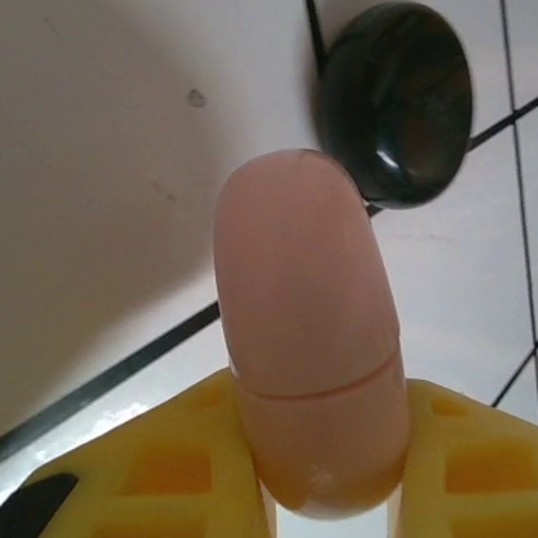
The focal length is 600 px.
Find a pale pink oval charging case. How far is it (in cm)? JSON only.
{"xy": [305, 312], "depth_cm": 6.4}
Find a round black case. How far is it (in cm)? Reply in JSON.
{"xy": [395, 101], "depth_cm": 13.0}
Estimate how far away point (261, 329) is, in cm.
6.5
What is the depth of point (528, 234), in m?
0.237
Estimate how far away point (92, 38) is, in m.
0.098
